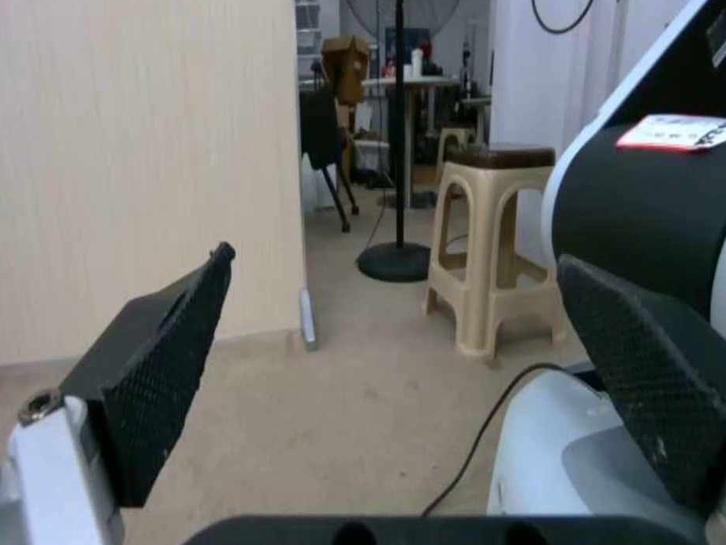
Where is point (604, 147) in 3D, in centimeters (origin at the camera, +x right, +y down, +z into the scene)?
(21.5, -8.4, 33.3)

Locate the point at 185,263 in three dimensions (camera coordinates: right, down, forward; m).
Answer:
(-0.526, -0.021, 1.136)

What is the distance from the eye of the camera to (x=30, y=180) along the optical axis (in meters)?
1.01

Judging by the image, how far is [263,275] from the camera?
1191 mm

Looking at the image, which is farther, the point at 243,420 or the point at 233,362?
the point at 233,362

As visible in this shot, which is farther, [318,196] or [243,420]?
[318,196]

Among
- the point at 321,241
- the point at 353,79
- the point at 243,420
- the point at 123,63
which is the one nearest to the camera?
the point at 243,420

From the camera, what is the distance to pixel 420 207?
8.991 feet

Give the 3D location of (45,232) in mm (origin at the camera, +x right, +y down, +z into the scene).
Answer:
(-863, -81, 1037)

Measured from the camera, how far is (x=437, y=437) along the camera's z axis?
82.6 cm

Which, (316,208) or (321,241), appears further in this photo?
(316,208)

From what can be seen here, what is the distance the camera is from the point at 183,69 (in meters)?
1.03

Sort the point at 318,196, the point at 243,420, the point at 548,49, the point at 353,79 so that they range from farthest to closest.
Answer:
the point at 353,79 → the point at 318,196 → the point at 548,49 → the point at 243,420

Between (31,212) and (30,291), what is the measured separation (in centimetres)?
16.7

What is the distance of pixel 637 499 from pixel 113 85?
1.25 metres

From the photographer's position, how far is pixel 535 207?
1391 millimetres

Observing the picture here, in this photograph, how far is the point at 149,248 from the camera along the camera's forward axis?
1103mm

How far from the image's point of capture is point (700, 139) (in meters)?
0.26

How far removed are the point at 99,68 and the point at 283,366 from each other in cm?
75.7

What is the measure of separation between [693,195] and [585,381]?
374mm

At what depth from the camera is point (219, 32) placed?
103.2cm

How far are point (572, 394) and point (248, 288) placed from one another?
3.060 feet

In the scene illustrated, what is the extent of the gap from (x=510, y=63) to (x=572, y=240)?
1.29 m
